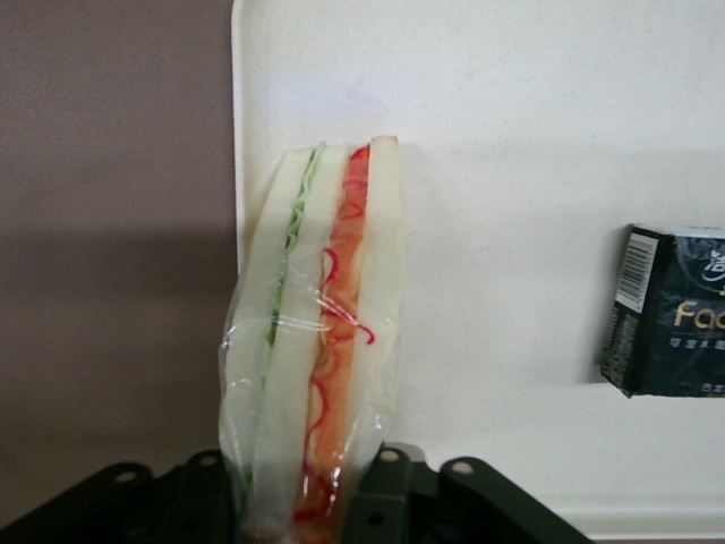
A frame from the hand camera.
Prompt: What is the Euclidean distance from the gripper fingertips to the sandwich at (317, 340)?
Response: 6.0 cm

